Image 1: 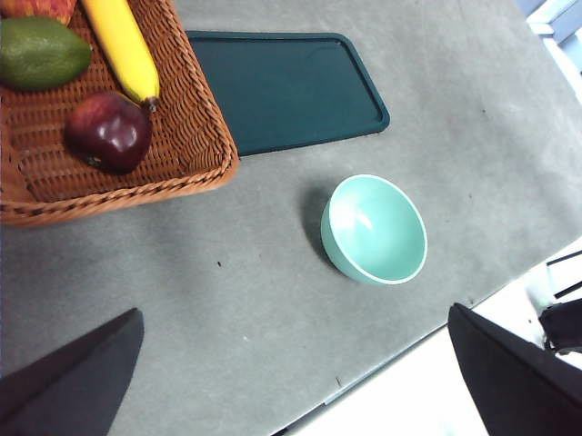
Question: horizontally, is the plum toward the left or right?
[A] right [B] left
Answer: [B] left

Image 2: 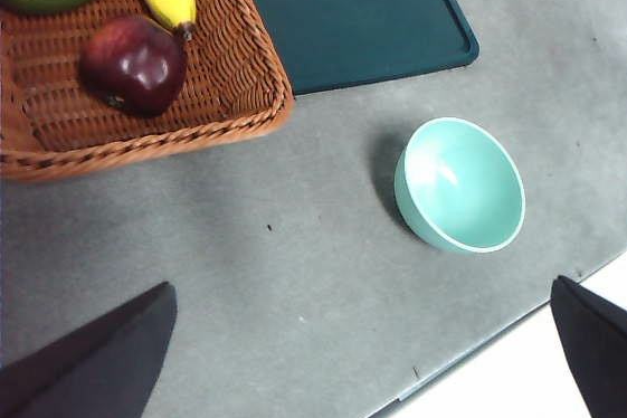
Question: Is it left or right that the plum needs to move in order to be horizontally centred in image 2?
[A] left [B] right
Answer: [B] right

